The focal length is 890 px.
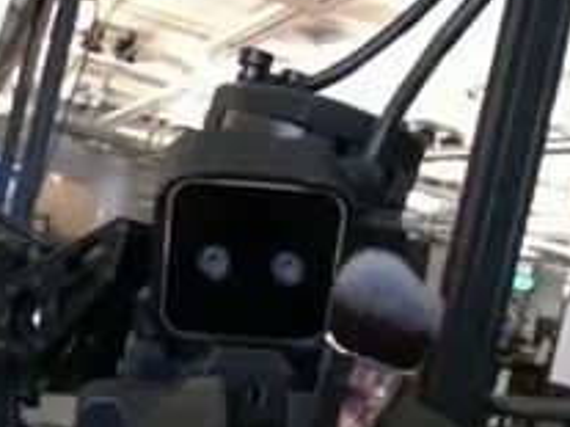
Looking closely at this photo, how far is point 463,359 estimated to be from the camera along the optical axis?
1.870ft

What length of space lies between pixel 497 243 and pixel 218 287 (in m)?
0.403

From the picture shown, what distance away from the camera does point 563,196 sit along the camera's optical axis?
5018 millimetres

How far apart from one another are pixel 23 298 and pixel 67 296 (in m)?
0.026

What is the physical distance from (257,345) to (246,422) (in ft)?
0.073

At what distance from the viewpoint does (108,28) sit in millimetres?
5383

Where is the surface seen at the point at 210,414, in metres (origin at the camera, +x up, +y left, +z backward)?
(-0.021, 0.008, -0.093)

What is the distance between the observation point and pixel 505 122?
0.617 meters

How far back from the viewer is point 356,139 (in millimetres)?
285

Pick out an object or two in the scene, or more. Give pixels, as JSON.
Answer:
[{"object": "fluffy-headed brush", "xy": [348, 342]}]

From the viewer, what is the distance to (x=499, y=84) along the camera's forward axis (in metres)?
0.630

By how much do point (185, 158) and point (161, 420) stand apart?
0.470 feet

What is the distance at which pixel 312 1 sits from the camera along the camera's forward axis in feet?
16.605

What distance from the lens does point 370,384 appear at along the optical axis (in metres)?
0.094

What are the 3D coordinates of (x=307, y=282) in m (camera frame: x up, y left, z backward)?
(-0.017, -0.005, -0.225)
